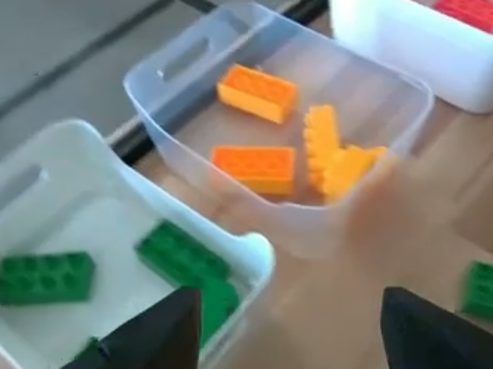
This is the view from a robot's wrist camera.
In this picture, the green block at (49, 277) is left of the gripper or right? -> left
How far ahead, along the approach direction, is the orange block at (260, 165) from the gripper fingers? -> About 27.7 cm.
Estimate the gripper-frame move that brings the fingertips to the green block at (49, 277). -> 15.9 cm left / 9.6 cm down / 21.4 cm forward.
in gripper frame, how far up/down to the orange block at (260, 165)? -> 2.8 cm down.
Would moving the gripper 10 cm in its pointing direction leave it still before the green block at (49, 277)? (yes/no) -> yes
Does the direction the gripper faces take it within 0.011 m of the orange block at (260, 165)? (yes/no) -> no
